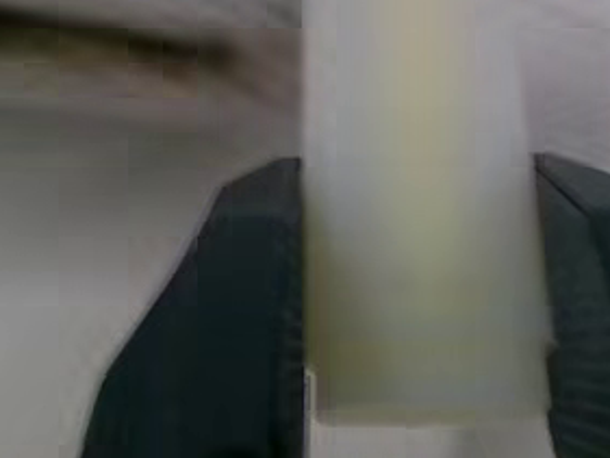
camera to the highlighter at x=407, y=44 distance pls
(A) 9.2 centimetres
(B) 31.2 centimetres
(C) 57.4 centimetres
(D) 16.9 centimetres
A

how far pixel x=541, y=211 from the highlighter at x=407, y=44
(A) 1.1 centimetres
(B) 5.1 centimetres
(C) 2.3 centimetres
C

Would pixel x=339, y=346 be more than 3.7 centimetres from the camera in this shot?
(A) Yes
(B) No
A

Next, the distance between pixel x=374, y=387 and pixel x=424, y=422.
0.6 centimetres

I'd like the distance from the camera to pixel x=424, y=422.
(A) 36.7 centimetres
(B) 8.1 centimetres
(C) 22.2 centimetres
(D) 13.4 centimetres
B

